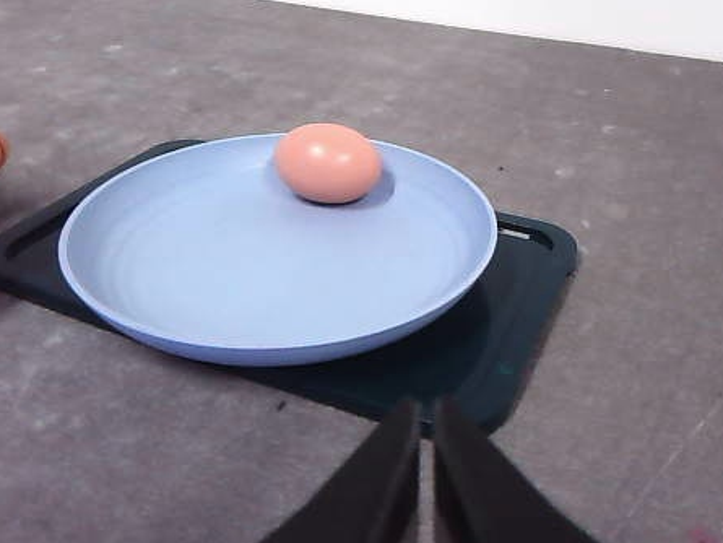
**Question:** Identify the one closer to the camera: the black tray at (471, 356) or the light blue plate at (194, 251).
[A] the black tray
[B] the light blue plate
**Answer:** [A]

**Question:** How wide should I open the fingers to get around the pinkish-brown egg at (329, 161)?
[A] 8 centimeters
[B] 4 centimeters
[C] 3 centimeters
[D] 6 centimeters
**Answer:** [D]

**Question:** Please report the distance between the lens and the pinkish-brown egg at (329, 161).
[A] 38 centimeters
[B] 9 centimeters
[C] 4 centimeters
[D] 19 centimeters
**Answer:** [A]

